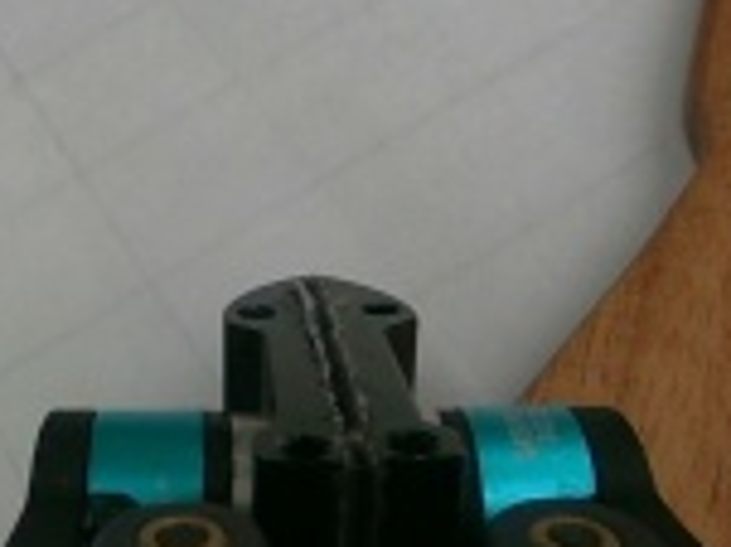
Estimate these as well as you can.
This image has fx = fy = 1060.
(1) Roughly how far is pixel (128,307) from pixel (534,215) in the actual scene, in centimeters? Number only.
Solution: 4.8
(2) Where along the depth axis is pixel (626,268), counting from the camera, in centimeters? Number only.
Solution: 12.1
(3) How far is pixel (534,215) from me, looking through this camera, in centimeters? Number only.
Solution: 12.5
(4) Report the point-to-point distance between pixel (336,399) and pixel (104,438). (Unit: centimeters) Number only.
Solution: 1.8
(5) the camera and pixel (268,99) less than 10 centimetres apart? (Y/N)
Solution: N.
